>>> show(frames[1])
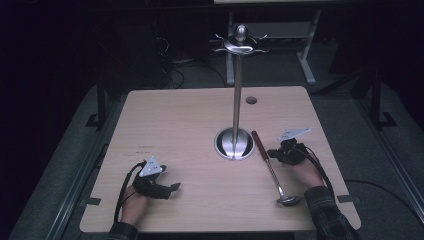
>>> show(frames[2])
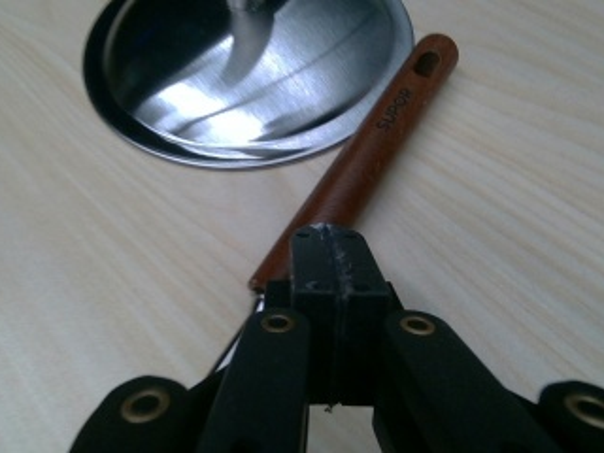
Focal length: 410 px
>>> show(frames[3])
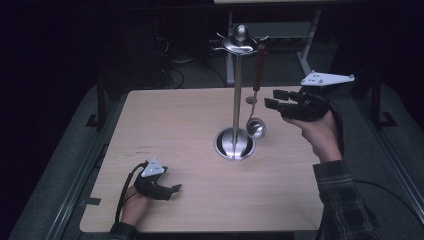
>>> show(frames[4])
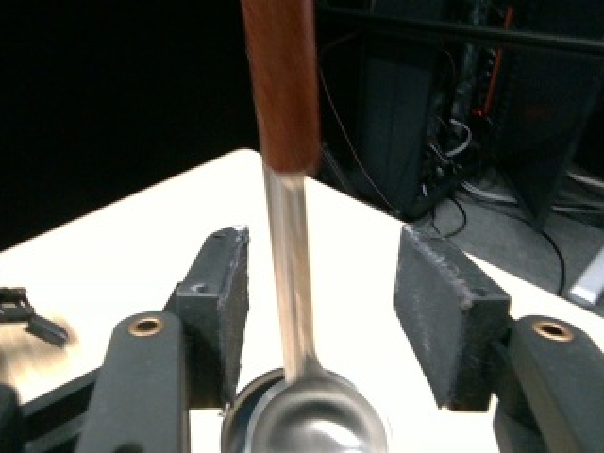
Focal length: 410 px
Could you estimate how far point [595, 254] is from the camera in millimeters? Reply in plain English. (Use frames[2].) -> Point [595, 254] appears at a camera distance of 135 millimeters.
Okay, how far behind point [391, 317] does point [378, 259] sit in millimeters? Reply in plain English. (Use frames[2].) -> From the camera, point [378, 259] is more distant than point [391, 317] by 61 millimeters.
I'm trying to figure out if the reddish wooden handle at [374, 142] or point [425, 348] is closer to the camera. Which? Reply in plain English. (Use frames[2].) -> Out of the reddish wooden handle at [374, 142] and point [425, 348], closest to the camera is point [425, 348].
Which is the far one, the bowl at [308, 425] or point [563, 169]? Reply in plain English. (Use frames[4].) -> In terms of distance to the camera, between the bowl at [308, 425] and point [563, 169] the larger belongs to point [563, 169].
